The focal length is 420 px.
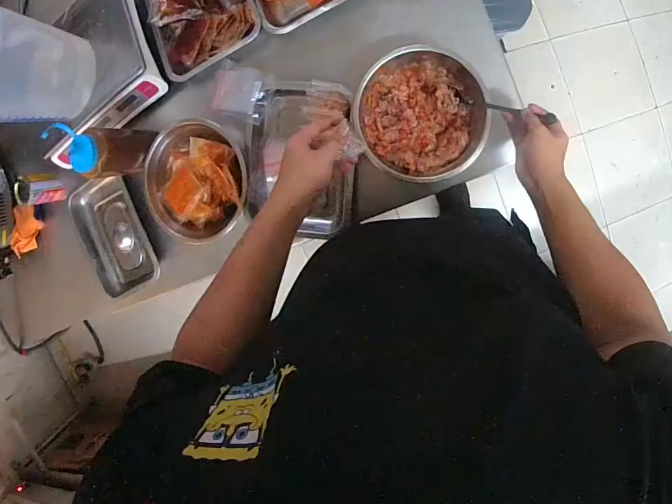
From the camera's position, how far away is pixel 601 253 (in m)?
0.431

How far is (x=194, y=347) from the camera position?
1.561ft

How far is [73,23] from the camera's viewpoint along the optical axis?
663mm

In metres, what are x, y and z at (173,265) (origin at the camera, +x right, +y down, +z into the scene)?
(-0.331, 0.036, 0.805)

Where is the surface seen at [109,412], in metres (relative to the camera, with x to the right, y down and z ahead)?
(-1.057, 0.748, 1.614)

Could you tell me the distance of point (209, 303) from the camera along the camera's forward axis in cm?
48.7

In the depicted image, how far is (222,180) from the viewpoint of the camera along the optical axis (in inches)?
27.68

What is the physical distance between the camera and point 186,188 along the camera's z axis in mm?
731

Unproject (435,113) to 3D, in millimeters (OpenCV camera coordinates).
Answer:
(155, -220, 630)

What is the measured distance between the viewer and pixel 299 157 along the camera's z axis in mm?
547

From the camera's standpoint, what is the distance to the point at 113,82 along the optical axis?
676 mm

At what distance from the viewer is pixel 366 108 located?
0.645 m
